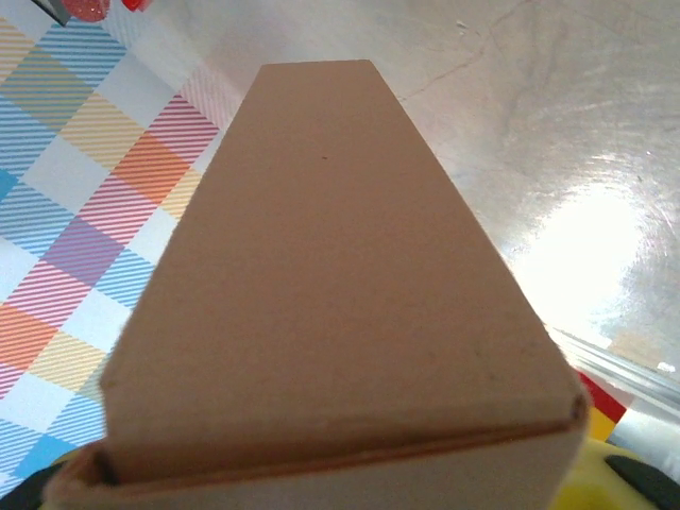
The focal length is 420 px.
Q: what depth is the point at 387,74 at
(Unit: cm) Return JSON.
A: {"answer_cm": 18.1}
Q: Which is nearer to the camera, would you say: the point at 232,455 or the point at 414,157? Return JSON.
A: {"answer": "point at 232,455"}
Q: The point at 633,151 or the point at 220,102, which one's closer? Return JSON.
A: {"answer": "point at 633,151"}
